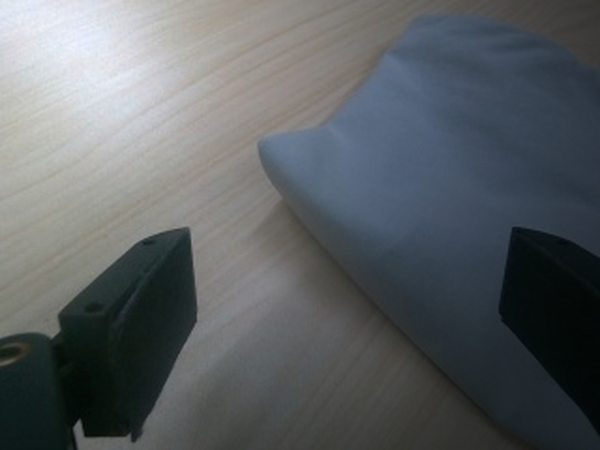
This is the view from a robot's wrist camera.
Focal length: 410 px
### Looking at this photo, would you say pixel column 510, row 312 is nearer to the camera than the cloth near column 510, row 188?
yes

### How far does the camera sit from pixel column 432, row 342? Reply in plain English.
The camera is separated from pixel column 432, row 342 by 141 mm.

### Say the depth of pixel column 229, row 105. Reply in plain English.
In this image, the depth of pixel column 229, row 105 is roughly 202 mm.

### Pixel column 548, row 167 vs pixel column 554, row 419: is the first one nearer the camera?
no

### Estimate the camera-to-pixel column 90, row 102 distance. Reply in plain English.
The distance from the camera to pixel column 90, row 102 is 194 mm.

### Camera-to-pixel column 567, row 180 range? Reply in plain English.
Looking through the camera, pixel column 567, row 180 is about 188 mm away.

